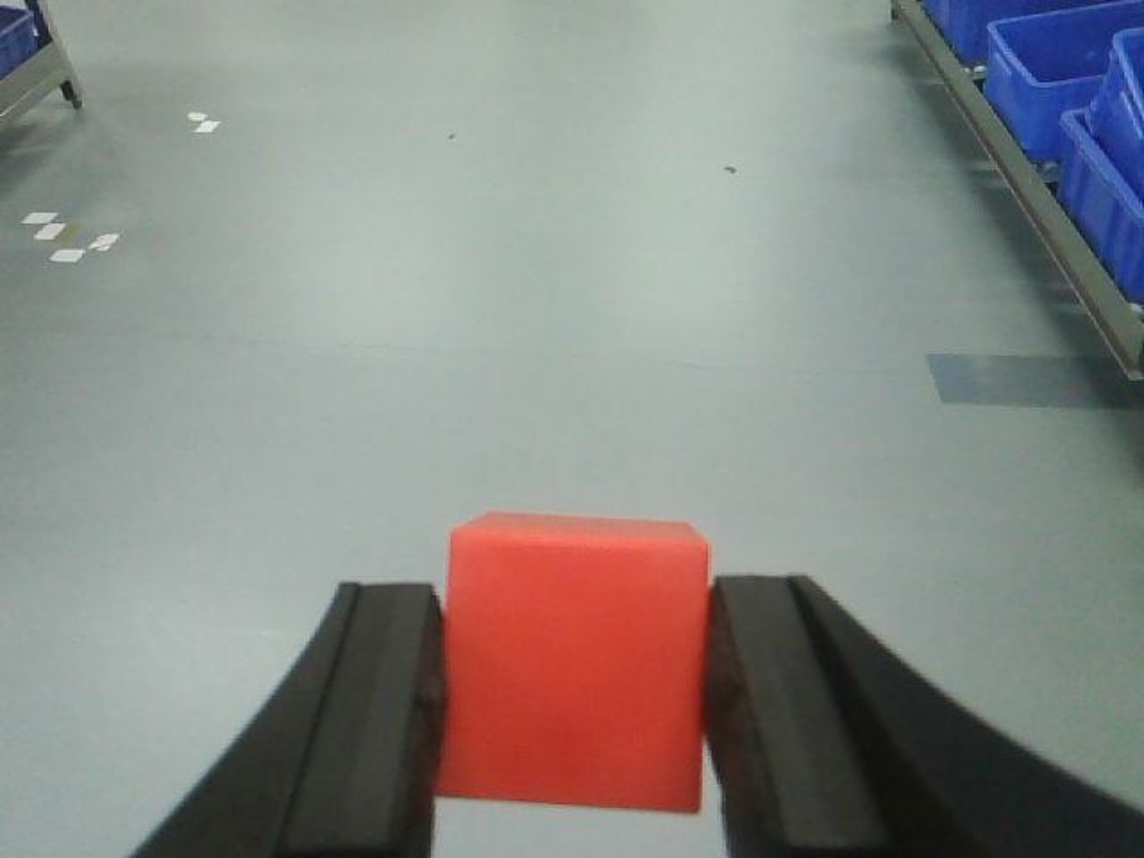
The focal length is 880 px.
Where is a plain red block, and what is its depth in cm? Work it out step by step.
Position in the image: (574, 615)
Edge pixels: (568, 804), (581, 518)
Size in the image = sqrt((581 - 568)**2 + (804 - 518)**2) = 286 px
Real size ~ 3.6 cm
Distance from the camera = focal length * real size / size in the image = 880 * 3.6 / 286 = 11.1 cm
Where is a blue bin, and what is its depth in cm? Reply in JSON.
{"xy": [1046, 58], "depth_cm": 174.0}
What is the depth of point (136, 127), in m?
2.467
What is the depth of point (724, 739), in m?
0.104
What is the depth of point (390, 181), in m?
2.176
